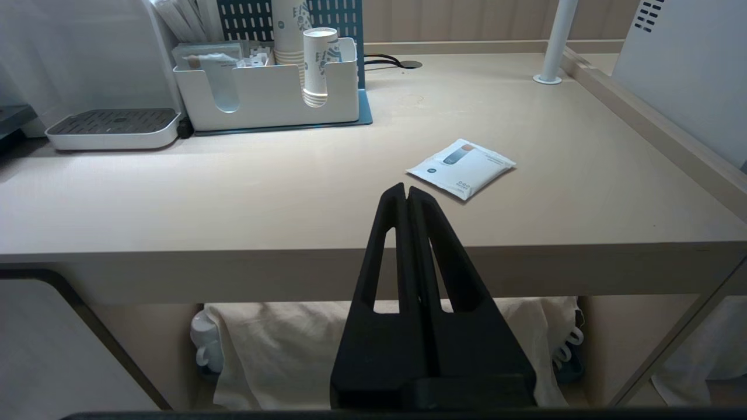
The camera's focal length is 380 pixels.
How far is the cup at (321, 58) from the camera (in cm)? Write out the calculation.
Real span: about 10.0 cm
Edges: (321, 27), (323, 94)
Apparent span = sqrt((323 - 321)^2 + (94 - 27)^2) = 67 px
Distance = focal length * real span / apparent span = 380 * 10.0 / 67 = 56.7 cm
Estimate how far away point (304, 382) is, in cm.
76.9
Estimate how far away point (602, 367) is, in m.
0.714
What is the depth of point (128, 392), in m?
0.620
